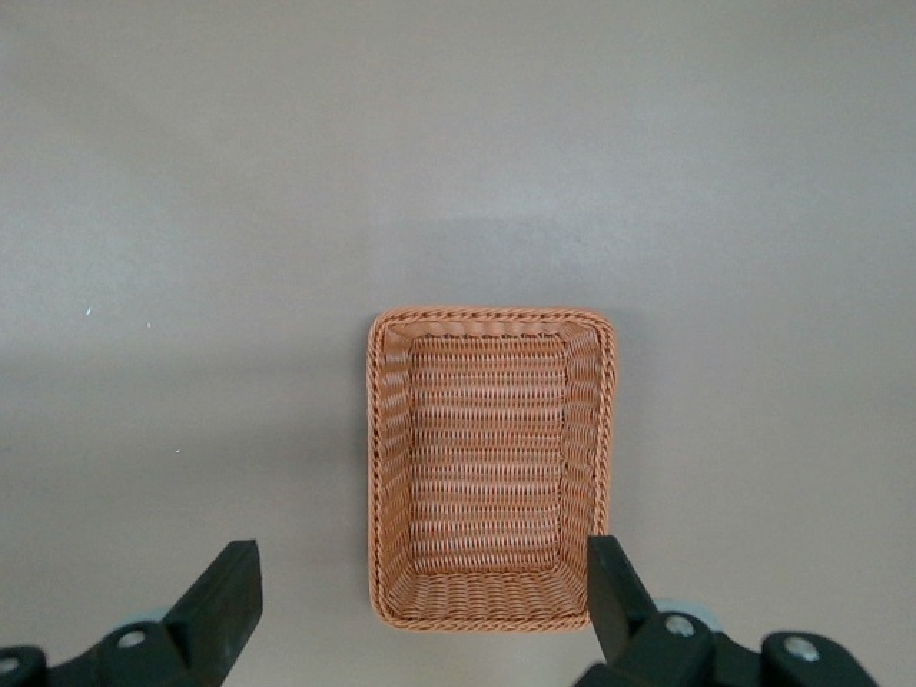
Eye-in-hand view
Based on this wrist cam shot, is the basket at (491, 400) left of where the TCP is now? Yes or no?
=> No.
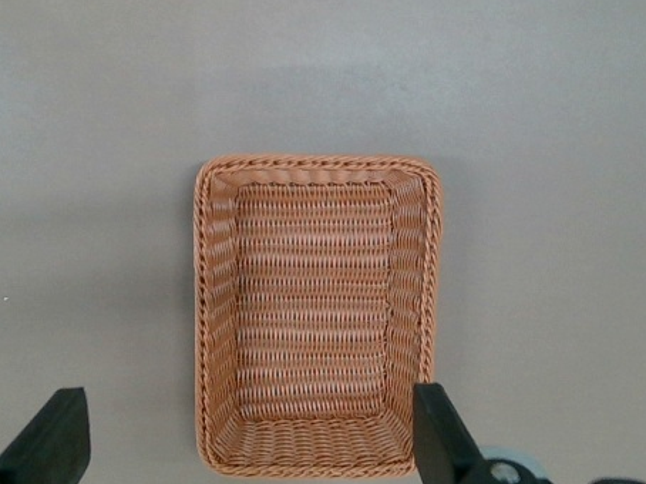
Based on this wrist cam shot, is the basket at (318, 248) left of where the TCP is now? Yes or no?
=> No.
